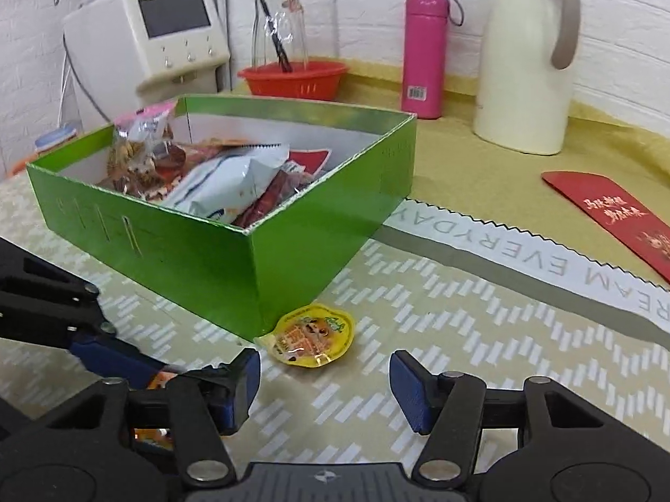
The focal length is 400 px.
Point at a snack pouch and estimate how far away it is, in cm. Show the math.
Location: (315, 334)
Opposite edges: (272, 356), (351, 316)
Apparent size = √((351 − 272)² + (356 − 316)²) = 89 px
Physical size ≈ 4.3 cm
Distance = focal length × physical size / apparent size = 400 × 4.3 / 89 = 19.3 cm
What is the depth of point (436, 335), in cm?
20.0
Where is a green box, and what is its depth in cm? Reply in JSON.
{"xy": [233, 276], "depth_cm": 17.4}
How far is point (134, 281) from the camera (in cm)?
24.2
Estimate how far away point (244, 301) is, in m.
0.18
